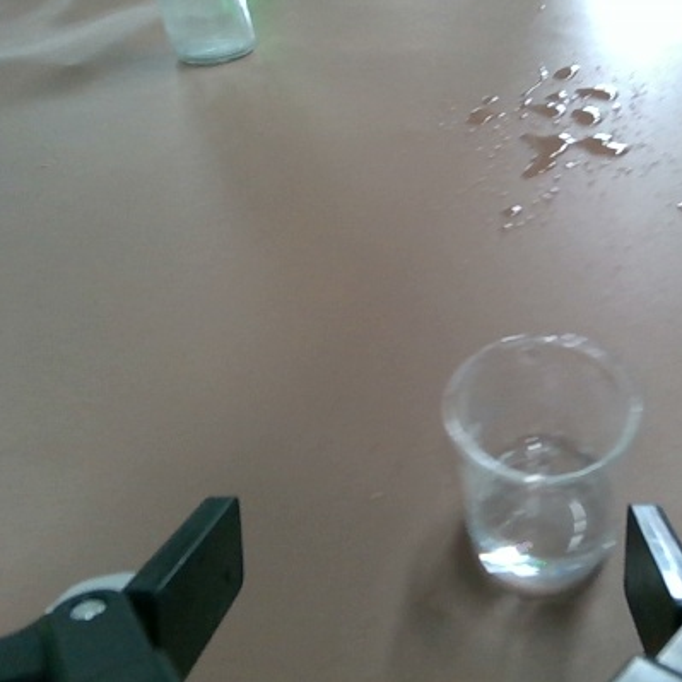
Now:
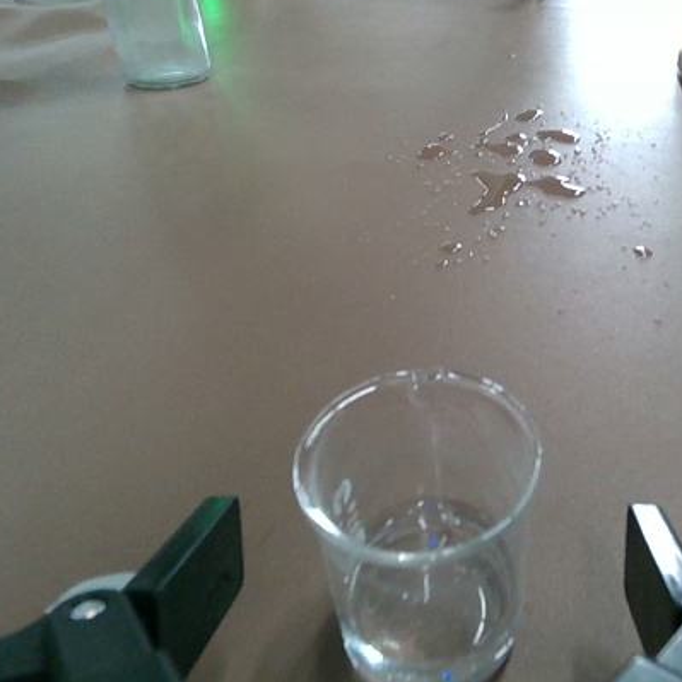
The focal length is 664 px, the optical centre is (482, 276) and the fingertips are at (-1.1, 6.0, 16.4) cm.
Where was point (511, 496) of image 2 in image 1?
[605, 435]
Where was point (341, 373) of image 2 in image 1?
[426, 338]
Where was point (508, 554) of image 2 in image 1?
[608, 477]
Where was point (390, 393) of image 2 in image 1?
[506, 355]
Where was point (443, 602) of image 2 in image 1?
[546, 517]
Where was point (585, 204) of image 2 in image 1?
[629, 162]
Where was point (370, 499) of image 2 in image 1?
[495, 434]
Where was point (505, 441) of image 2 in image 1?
[601, 391]
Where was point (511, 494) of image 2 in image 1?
[605, 433]
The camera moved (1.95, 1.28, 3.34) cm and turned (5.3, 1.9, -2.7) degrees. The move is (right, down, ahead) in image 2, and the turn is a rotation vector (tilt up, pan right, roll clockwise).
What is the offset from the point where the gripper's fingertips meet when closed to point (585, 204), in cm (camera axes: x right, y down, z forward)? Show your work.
Match in image 1: (629, 162)
Lens distortion: small
Corrected for the turn = (629, 162) rotated by (-5.3, -1.9, 2.7) degrees = (608, 231)
Parallax in y = 231 − 204 = 27 px
Pixels from centre = 231 − 276 = -45 px
Depth = (focal length × move down − pixels from centre × move ahead) ÷ parallax = (664 × 1.28 − (-45) × 3.34) ÷ 27 = (849.92 − (-150.3)) ÷ 27 = 1000.22 ÷ 27 = 37.0 cm
Right of the camera = (x − centre x) × depth ÷ focal length = (585 − 482) × 37.0 ÷ 664 = 5.7 cm
Down from the camera = (y − centre y) × depth ÷ focal length = (204 − 276) × 37.0 ÷ 664 = -4.0 cm
Offset = (right, down, depth) − fingertips = (5.7, -4.0, 37.0) − (-1.1, 6.0, 16.4) = (6.8, -10.0, 20.6) cm
Between the fingers? no
